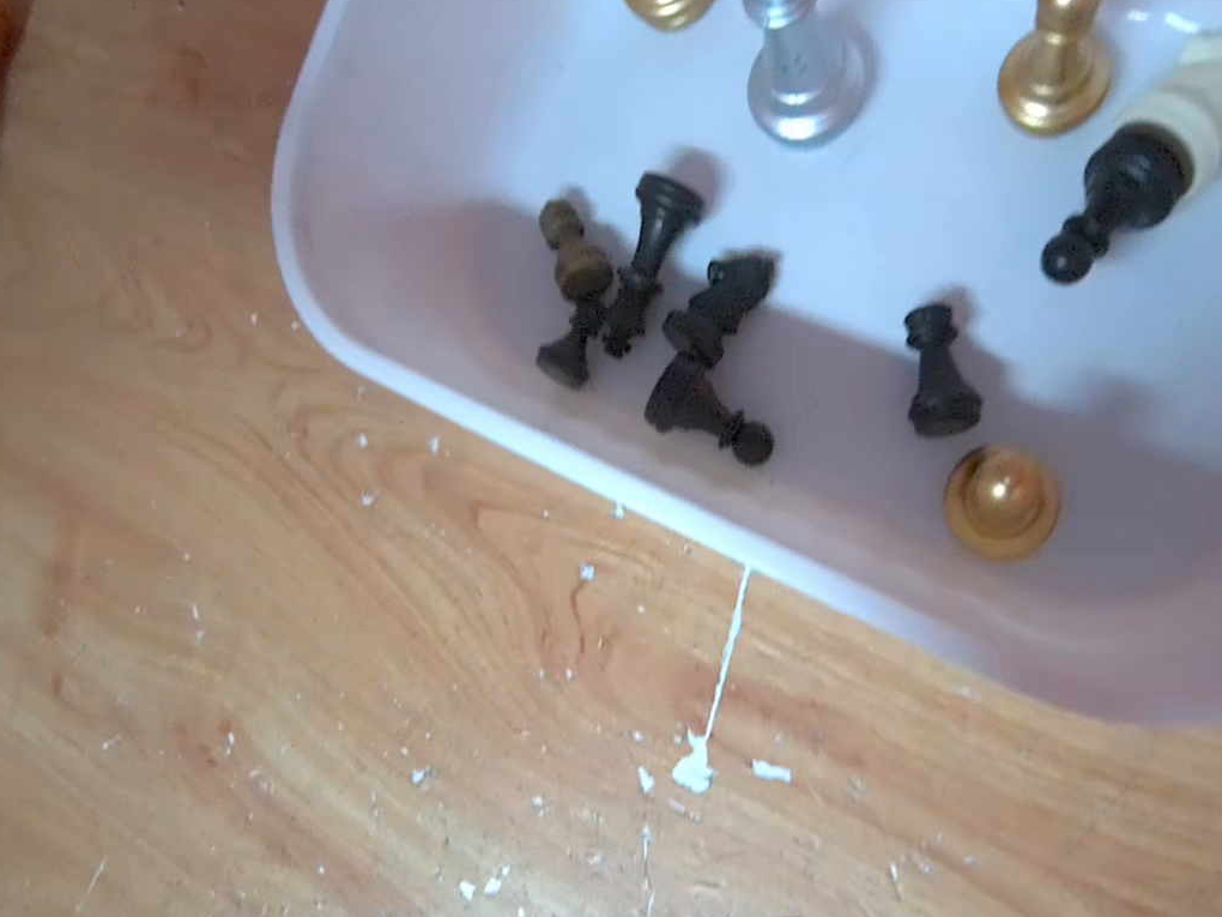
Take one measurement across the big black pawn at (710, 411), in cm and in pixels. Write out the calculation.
Real span ≈ 3.4 cm
Edges: (656, 384), (773, 443)
Span in pixels = sqrt((773 - 656)^2 + (443 - 384)^2) = 131 px
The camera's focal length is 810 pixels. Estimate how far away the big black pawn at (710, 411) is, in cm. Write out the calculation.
Depth = focal length * real span / span in pixels = 810 * 3.4 / 131 = 21.0 cm
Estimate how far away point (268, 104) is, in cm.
29.0
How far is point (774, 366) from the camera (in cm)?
21.9
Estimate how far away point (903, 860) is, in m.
0.197
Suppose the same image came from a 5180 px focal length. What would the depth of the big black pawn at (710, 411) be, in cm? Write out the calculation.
Depth = focal length * real span / span in pixels = 5180 * 3.4 / 131 = 134.4 cm
